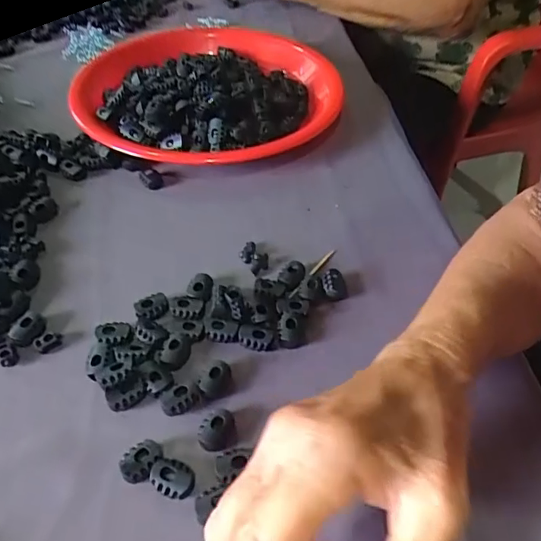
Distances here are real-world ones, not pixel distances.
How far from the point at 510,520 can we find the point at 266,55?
492mm

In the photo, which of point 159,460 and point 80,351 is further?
point 80,351

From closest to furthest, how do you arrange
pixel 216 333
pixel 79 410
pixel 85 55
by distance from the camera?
pixel 79 410, pixel 216 333, pixel 85 55

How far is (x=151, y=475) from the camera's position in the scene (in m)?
0.256

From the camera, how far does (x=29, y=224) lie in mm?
377

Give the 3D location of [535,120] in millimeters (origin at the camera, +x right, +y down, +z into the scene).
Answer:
(427, -242, 815)

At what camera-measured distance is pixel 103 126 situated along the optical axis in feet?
1.441

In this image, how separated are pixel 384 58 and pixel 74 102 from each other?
18.20 inches

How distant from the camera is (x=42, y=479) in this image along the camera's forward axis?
0.852ft

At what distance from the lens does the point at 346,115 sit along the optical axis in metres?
0.467

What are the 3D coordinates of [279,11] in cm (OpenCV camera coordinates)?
(1.3, -34.4, 67.3)

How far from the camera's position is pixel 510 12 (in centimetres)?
68.2

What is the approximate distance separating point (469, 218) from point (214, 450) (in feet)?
3.203

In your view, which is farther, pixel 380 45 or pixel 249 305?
pixel 380 45

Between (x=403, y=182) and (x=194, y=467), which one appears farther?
(x=403, y=182)

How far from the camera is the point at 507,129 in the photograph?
811mm

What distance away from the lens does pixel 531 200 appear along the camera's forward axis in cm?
31.9

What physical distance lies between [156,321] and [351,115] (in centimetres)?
27.2

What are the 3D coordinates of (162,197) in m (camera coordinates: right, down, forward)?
(-0.087, -0.059, 0.409)

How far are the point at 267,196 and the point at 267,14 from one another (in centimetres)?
39.4

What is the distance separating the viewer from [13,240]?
362 millimetres

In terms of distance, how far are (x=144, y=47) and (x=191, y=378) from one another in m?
0.373

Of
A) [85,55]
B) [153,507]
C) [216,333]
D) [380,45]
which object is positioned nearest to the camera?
[153,507]
